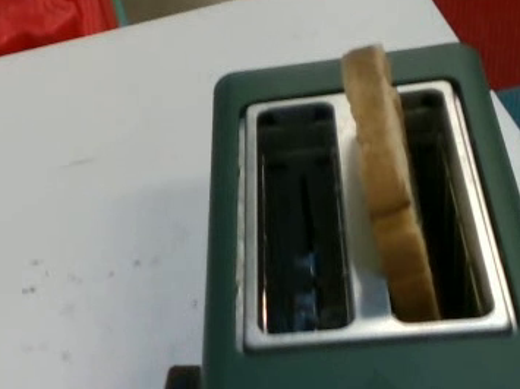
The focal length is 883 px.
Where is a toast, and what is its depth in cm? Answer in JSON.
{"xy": [390, 199], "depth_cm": 30.9}
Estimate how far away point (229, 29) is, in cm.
72.7
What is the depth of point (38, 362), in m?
0.53
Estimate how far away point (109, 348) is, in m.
0.52
